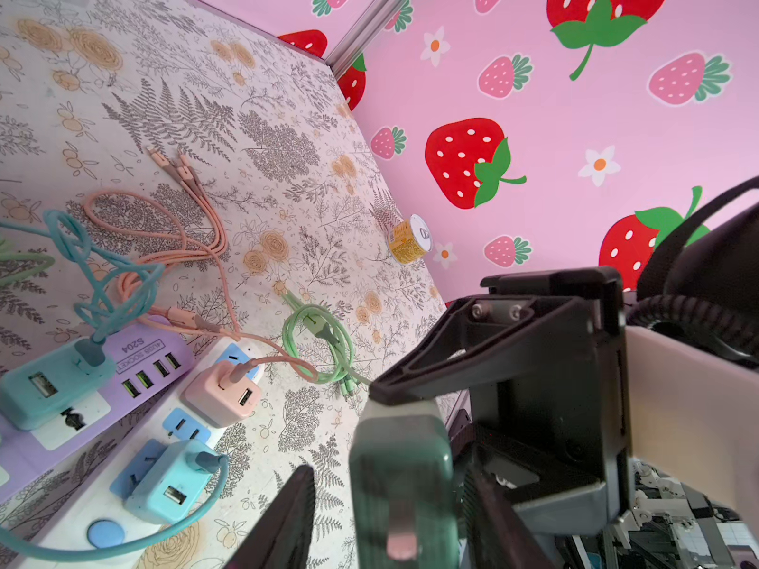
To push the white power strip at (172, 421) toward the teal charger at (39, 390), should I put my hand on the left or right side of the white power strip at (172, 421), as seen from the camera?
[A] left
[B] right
[B]

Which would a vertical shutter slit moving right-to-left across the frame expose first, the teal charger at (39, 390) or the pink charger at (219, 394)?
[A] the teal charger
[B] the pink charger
[B]

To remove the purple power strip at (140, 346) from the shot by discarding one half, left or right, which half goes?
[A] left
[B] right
[A]

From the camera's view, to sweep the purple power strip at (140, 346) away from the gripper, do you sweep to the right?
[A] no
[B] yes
[A]

